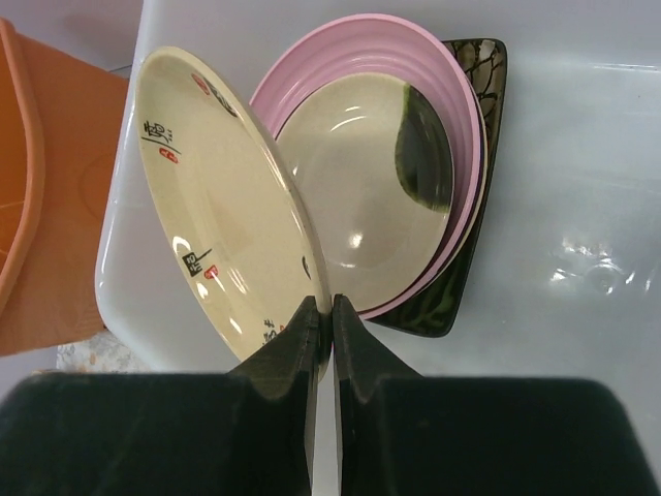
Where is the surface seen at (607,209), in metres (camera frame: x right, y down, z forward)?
(0.156, -0.024, 0.225)

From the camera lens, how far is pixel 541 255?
9.68 inches

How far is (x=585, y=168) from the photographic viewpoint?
9.16 inches

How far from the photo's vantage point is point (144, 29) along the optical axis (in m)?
0.301

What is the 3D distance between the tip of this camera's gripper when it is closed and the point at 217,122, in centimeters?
8.9

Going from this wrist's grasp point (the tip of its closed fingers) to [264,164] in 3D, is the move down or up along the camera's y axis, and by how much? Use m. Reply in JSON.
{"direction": "up", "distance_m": 0.053}

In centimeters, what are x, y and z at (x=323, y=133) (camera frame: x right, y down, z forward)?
(-0.5, -8.1, 27.6)

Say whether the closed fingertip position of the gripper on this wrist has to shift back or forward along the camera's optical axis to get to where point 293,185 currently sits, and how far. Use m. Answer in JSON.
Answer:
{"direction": "back", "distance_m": 0.024}

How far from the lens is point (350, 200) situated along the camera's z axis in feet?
0.863

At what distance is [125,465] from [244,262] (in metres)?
0.184

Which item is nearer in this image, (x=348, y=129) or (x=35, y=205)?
(x=348, y=129)

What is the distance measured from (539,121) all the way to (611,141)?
0.041 m

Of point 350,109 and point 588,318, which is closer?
point 588,318

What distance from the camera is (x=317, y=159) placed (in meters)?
0.280

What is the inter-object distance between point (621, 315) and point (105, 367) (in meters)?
0.654

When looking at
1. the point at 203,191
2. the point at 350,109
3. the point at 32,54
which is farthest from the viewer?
the point at 32,54

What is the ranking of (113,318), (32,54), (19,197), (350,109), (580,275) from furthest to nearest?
(19,197) > (32,54) > (113,318) > (350,109) > (580,275)

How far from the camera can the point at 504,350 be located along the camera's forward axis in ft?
0.846

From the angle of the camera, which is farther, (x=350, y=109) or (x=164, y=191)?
(x=350, y=109)

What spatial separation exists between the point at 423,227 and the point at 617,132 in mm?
120

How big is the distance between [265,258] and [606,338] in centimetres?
19.3

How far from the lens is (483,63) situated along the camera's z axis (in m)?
0.247

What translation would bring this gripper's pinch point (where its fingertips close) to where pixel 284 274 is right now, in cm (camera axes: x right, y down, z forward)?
(-1.9, -0.9, 3.2)

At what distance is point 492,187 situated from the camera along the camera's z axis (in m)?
0.265

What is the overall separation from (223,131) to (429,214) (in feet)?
0.385

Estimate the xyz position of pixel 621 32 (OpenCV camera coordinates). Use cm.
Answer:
(15.5, -11.7, 21.4)

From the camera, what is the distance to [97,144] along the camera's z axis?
389 mm
